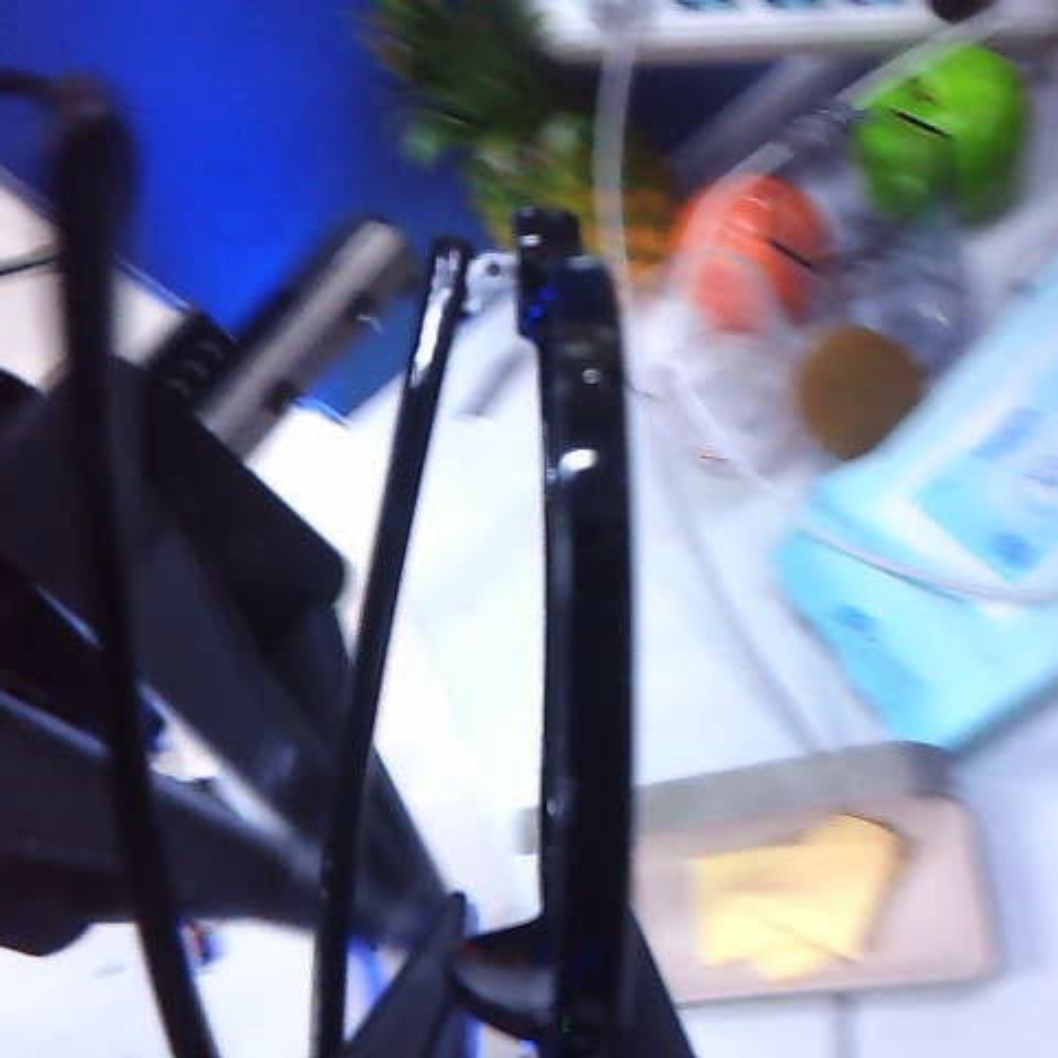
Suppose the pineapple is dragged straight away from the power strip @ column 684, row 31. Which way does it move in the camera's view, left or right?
left
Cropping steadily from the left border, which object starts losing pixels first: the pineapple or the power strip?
the pineapple
